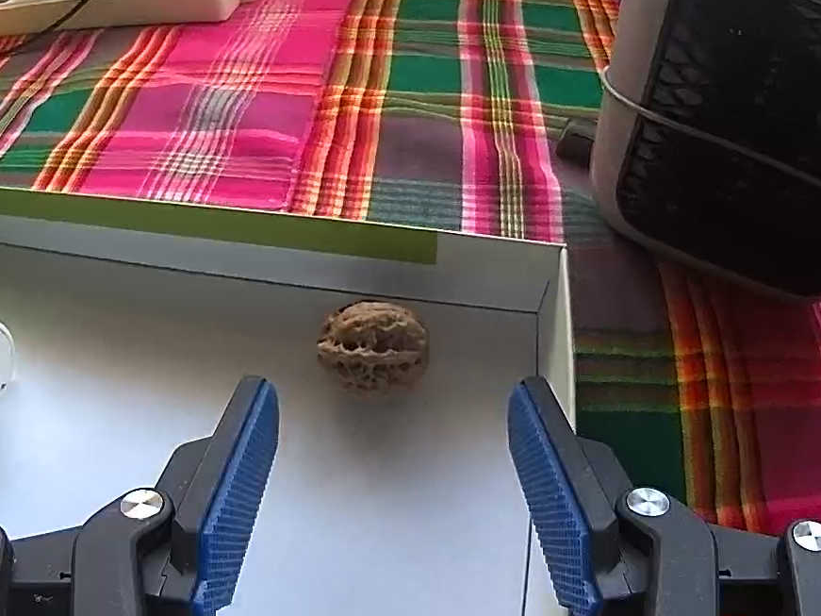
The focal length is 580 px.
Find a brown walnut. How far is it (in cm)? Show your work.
Location: (374, 346)
Edge pixels: (317, 346), (428, 346)
Span in pixels = 428 - 317 = 111 px
Real span ≈ 3.0 cm
Depth = focal length × real span / span in pixels = 580 × 3.0 / 111 = 15.7 cm
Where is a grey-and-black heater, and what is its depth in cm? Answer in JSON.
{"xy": [779, 83], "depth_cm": 13.3}
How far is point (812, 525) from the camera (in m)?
0.06
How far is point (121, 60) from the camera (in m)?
0.30
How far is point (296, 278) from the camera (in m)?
0.19
